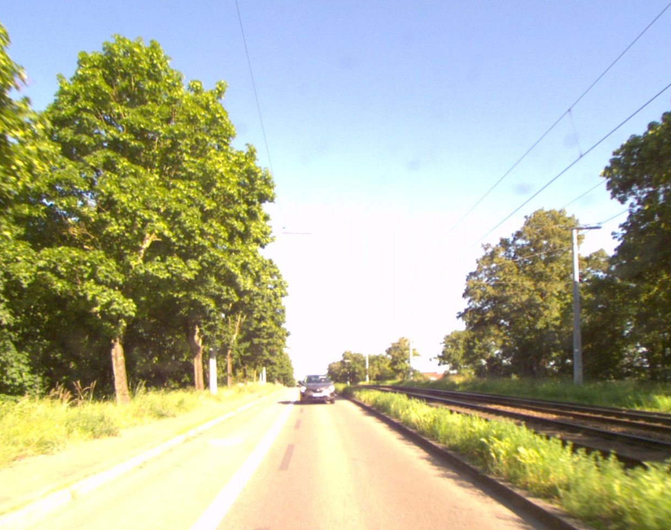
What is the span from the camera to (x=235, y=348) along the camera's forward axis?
40471 millimetres

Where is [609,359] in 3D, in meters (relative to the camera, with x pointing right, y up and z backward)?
(22.53, -7.90, -40.90)

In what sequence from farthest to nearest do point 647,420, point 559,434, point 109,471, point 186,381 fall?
point 186,381
point 647,420
point 559,434
point 109,471

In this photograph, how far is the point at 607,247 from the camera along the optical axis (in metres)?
38.4

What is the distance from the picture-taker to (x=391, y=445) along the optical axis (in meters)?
10.4

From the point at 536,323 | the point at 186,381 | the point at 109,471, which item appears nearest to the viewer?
the point at 109,471

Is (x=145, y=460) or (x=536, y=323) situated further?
(x=536, y=323)

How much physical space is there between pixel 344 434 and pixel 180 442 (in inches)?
165

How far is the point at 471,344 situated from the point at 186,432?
61859mm

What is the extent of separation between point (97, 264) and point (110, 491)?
8.30 metres

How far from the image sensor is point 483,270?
40.4 meters

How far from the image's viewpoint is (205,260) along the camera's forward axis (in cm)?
1577

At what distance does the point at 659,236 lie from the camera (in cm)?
2547

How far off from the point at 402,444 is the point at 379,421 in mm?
5246

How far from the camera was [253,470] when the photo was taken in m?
8.21

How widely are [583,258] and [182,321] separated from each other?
29.8 metres

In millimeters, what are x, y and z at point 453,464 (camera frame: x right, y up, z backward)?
(1902, -3192, -7564)

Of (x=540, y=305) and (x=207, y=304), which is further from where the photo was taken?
(x=540, y=305)

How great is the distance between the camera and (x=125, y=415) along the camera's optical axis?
1504cm

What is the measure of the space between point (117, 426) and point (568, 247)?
1423 inches

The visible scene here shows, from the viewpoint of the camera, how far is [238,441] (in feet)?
38.5

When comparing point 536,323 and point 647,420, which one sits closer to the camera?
point 647,420

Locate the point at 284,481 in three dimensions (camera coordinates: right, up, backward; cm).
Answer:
(-80, -333, -716)
